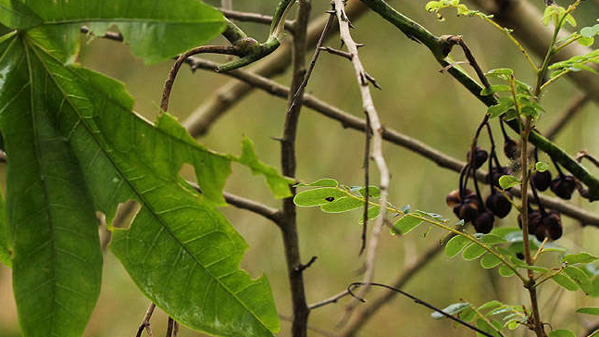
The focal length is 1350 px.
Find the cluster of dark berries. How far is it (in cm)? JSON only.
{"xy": [498, 198], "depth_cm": 51.1}
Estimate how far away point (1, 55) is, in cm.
46.6
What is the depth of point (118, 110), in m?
0.454
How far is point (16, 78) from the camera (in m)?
0.467
